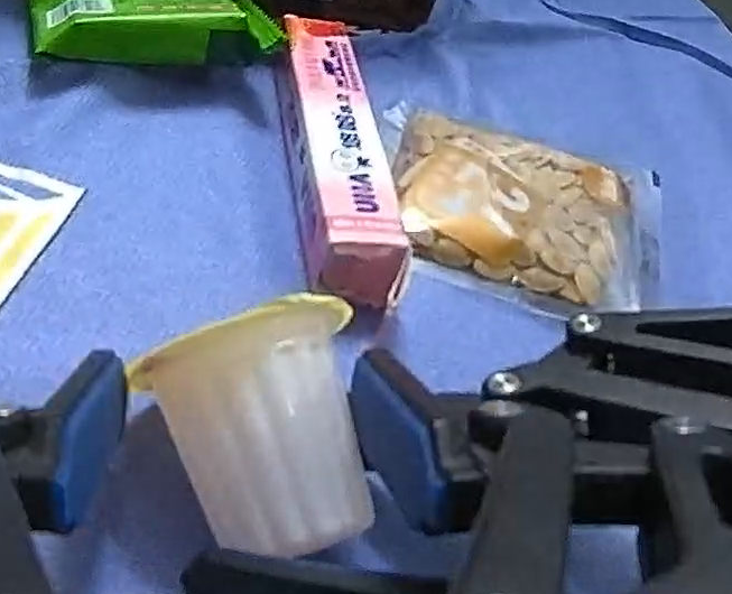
**Looking at this photo, what's the depth of pixel (20,432)? Tell me briefly.**
10.1 centimetres.

**What depth does the camera see the green packet at (141,17) at? Answer in a sentence. If it isn't there, say "N/A".**
Its depth is about 24.6 centimetres.

**What's the camera's distance to pixel (168,491)? Tell me briefly.**
Roughly 16.7 centimetres.

**Give a pixel on the pink box, and its distance along the optical axis in cm. If it isn't there, say "N/A".**
(344,167), 22.8 centimetres

**Distance of the seed packet from the lens? Tell me briefly. If it isn't there, say "N/A".**
26.5 centimetres, roughly.

